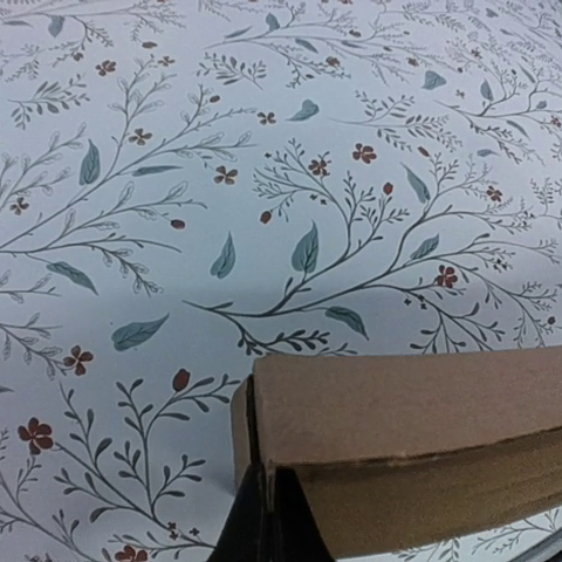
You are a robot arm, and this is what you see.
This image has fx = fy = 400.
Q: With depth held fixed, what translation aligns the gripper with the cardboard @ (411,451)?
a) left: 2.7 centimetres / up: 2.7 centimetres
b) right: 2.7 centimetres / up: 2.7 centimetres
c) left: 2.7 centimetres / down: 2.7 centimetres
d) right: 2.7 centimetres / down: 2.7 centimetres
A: b
